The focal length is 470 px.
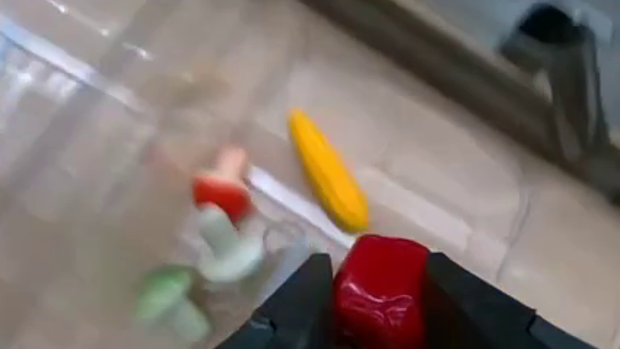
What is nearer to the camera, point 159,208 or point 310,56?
point 159,208

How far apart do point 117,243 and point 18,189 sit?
0.177 ft

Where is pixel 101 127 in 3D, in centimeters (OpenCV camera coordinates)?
(-10.2, -2.3, 23.8)

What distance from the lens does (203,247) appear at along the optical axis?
227mm

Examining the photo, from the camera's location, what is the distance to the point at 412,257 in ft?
0.331

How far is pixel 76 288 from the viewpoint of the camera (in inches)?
8.67

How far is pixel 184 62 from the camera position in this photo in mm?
248

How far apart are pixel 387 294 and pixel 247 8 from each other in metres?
0.204

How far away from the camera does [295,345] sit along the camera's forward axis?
0.064 m

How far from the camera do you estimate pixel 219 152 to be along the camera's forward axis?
9.36 inches

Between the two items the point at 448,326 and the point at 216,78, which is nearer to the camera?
the point at 448,326

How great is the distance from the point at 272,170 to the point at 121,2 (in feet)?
0.390

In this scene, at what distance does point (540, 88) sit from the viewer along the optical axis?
0.760ft

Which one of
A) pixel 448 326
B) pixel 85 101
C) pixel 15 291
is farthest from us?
pixel 85 101

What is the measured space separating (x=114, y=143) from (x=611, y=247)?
0.257 m

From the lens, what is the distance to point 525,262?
23.2 centimetres

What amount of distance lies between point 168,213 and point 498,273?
0.164 meters

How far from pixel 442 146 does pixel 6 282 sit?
21.8 cm

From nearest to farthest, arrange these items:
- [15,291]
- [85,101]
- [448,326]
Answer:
[448,326]
[15,291]
[85,101]

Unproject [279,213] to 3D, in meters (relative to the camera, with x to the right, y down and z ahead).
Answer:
(-0.015, 0.019, 0.232)

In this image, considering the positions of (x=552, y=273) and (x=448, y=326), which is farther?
(x=552, y=273)

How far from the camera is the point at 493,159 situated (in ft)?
0.799

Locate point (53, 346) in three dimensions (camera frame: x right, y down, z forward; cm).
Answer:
(-11.5, 7.7, 21.4)
